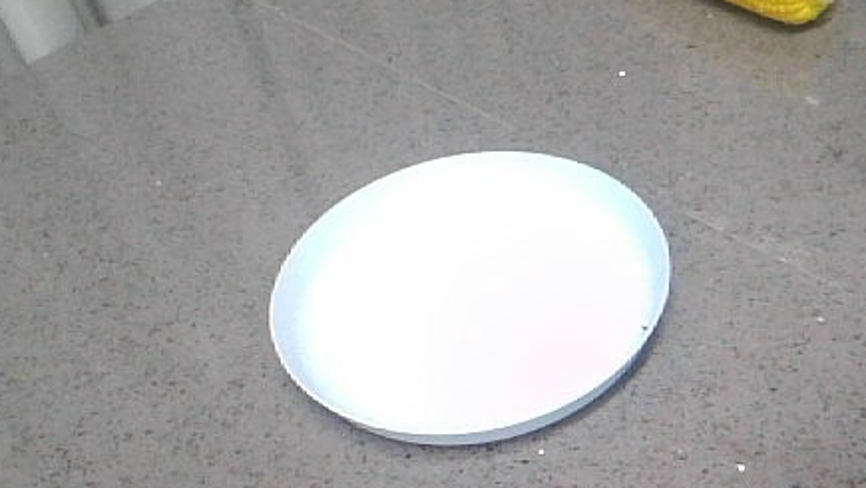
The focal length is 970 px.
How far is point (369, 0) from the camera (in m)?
0.676
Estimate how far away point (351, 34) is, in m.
0.647
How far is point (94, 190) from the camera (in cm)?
56.1
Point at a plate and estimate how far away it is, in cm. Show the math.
Pixel: (476, 293)
Opposite edges: (272, 327), (670, 270)
Size in pixels = sqrt((670 - 272)^2 + (327 - 270)^2) = 402 px
Actual size ≈ 18.2 cm
Depth = focal length * actual size / size in pixels = 970 * 18.2 / 402 = 43.9 cm
